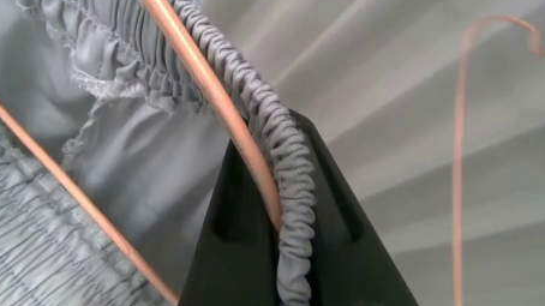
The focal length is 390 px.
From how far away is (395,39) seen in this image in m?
1.01

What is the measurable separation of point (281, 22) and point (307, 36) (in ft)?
0.36

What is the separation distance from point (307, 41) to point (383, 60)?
258 millimetres

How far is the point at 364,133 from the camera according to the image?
1.14 m

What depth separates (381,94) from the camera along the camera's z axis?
3.502ft

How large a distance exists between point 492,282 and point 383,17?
699 mm

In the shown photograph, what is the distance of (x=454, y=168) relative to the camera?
0.91 m

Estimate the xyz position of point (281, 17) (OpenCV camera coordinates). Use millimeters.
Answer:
(28, -432, 1231)

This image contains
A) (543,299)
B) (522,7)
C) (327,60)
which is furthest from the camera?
(327,60)

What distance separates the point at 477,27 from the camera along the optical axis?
832mm

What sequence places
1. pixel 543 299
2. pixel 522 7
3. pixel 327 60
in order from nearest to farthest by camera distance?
pixel 522 7
pixel 543 299
pixel 327 60

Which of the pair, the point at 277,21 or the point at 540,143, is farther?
the point at 277,21

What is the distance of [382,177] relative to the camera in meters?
1.09

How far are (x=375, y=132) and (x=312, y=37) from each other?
34.2 centimetres

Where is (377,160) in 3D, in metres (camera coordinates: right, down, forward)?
(0.297, 0.019, 1.147)

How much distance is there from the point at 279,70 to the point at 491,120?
66.2 cm

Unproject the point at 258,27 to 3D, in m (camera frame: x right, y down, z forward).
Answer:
(-0.048, -0.432, 1.320)

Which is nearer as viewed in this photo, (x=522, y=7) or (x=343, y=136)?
(x=522, y=7)

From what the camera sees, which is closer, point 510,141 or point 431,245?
point 510,141

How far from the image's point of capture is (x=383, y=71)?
1.05 meters

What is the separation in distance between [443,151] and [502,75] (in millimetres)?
208

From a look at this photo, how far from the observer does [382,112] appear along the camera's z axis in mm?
1073

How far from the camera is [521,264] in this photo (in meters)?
0.94
